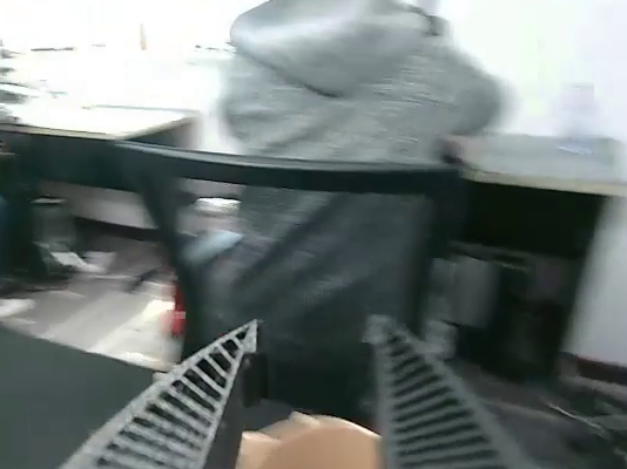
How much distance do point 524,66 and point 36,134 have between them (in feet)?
5.638

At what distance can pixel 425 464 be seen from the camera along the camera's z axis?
0.082 m

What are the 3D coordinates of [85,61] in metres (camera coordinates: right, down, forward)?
(-1.002, -0.760, 2.345)

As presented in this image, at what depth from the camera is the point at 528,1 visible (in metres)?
1.445

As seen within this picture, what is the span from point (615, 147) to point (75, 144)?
180.2cm

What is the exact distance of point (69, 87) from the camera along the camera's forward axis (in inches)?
93.10

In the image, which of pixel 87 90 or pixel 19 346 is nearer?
pixel 19 346

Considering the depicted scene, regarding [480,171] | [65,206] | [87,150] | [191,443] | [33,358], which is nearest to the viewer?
[191,443]

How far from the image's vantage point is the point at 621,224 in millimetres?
1451

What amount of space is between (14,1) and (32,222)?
1.050 m

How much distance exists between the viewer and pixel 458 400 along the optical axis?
0.307 ft

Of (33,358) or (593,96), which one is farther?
(593,96)

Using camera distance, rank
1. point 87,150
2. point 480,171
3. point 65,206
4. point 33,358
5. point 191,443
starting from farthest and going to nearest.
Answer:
1. point 65,206
2. point 87,150
3. point 480,171
4. point 33,358
5. point 191,443

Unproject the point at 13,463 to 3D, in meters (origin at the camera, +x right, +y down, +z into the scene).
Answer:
(-0.252, 0.193, 0.444)

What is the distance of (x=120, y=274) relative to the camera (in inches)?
84.65

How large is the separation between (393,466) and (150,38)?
7.748 feet

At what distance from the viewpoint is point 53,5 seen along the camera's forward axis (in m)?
2.316

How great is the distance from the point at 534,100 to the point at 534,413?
831 mm

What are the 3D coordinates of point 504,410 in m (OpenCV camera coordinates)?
(0.459, 0.425, 1.292)

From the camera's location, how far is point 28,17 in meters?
2.380

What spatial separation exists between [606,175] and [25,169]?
1994 mm

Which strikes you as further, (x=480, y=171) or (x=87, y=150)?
(x=87, y=150)

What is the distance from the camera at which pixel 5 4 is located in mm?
2401
